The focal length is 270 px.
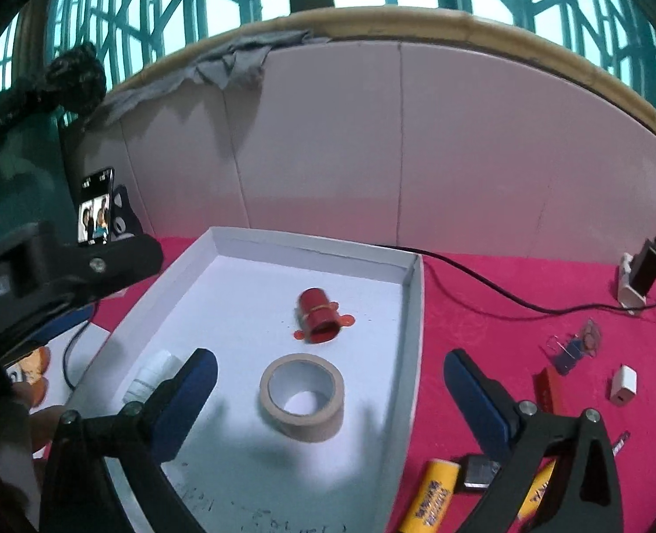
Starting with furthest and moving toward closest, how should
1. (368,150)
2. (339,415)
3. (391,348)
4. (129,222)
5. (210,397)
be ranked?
(129,222) → (368,150) → (391,348) → (210,397) → (339,415)

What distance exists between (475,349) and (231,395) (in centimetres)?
21.2

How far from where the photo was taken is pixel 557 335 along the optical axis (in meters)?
0.20

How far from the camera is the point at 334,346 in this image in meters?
0.23

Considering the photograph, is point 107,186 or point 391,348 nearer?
point 391,348

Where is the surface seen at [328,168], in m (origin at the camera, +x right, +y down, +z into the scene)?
(0.000, -0.110, 0.291)

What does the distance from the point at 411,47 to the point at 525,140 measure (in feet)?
0.52

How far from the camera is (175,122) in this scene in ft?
0.90

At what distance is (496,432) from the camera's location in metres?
0.06

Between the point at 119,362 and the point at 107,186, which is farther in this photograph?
the point at 107,186

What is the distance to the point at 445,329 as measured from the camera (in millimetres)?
232

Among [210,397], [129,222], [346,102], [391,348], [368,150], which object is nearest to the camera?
[210,397]

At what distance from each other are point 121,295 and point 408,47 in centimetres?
45.0

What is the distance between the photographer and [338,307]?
0.855ft

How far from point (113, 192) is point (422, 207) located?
0.42 m

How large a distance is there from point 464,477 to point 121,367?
0.971 ft

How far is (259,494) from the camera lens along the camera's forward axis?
128mm

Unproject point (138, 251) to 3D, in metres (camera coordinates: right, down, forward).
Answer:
(-0.071, -0.006, 0.084)

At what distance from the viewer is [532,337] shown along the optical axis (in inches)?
8.10

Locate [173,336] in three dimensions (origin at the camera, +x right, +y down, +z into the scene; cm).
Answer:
(-15.7, 7.0, 23.6)

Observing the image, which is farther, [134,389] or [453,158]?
[453,158]

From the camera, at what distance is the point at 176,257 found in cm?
34.9

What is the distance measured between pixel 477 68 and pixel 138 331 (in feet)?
1.42
